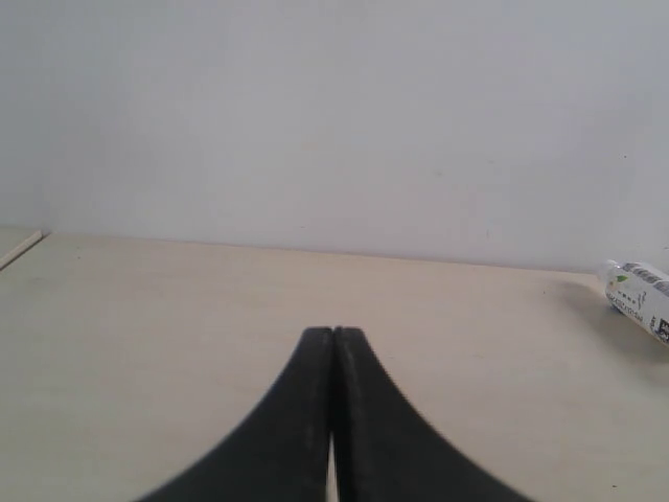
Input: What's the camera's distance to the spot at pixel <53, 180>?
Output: 68.7cm
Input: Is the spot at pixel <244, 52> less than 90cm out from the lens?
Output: yes
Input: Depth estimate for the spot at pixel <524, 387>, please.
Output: 48.2cm
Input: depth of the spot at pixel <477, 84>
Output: 61.0cm
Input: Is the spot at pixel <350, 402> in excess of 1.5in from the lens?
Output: yes
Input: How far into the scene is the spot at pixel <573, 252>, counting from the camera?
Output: 71.9cm
